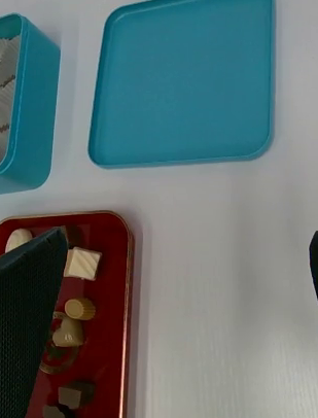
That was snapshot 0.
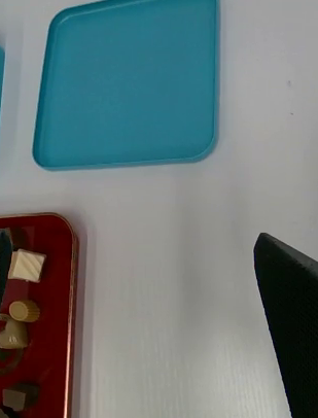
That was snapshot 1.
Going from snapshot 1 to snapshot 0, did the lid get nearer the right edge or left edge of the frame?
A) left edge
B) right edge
B)
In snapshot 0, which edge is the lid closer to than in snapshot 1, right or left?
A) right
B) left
A)
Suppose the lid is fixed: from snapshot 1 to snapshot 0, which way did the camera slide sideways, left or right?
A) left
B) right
A)
